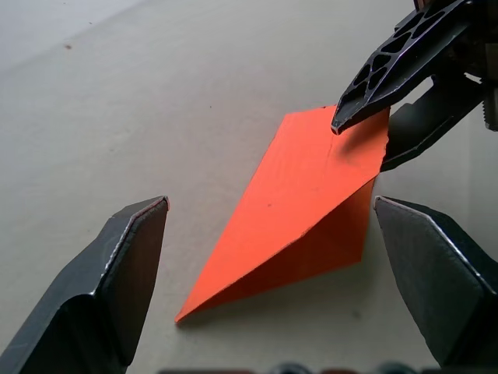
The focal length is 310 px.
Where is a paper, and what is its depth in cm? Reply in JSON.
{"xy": [319, 179], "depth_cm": 14.8}
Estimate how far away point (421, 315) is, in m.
0.08
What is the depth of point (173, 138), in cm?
18.3
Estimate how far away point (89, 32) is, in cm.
21.5
